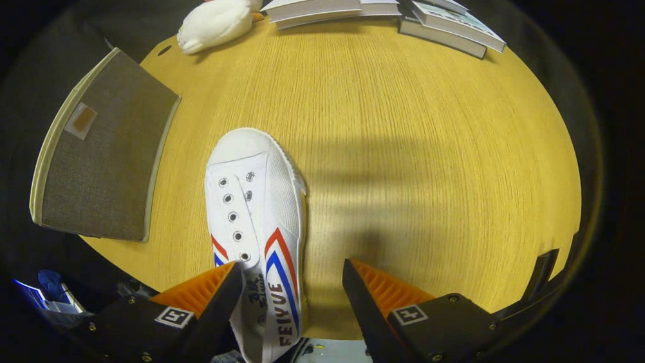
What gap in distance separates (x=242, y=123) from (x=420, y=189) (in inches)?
8.89

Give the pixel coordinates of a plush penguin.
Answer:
(222, 11)

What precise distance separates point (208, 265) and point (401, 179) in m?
0.24

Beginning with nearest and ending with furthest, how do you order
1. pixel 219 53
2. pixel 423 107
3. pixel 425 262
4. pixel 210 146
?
pixel 425 262
pixel 423 107
pixel 210 146
pixel 219 53

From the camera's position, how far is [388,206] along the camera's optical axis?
0.644 feet

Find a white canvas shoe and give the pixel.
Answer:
(258, 226)

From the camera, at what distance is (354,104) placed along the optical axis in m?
0.23

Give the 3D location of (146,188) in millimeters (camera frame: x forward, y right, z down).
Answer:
(225, -249, 11)

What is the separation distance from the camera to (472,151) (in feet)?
0.64

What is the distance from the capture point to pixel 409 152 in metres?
0.21

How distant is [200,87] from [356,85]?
26.0 cm

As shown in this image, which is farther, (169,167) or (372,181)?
(169,167)

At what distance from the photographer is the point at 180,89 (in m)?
0.30

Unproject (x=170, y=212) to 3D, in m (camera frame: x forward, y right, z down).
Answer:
(0.231, -0.205, 0.050)

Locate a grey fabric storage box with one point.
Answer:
[103,156]

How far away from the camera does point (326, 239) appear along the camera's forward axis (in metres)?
0.20

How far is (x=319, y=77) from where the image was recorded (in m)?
0.25

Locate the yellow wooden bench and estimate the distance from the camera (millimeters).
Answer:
(421, 156), 203 millimeters

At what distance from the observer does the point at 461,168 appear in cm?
19.3

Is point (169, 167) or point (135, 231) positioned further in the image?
point (169, 167)

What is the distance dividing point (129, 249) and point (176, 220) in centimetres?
14.9
